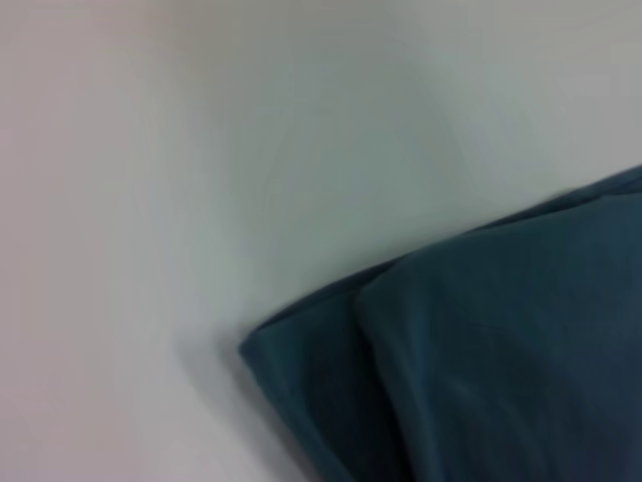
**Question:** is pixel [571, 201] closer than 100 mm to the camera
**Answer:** Nope

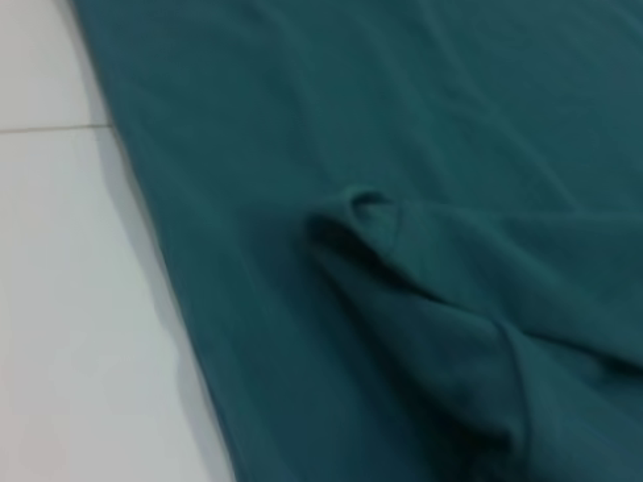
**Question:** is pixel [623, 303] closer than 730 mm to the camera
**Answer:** Yep

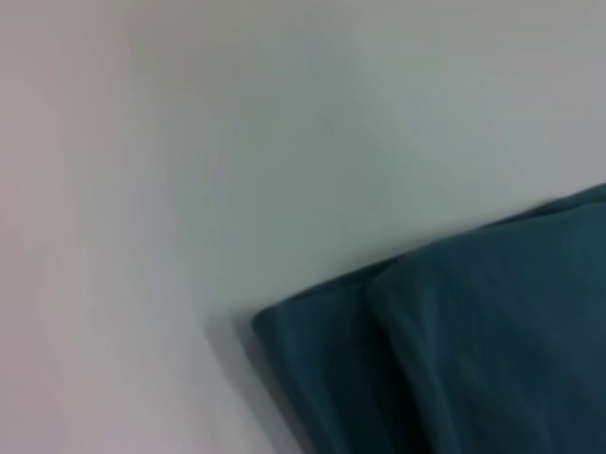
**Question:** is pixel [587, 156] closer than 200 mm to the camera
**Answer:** Nope

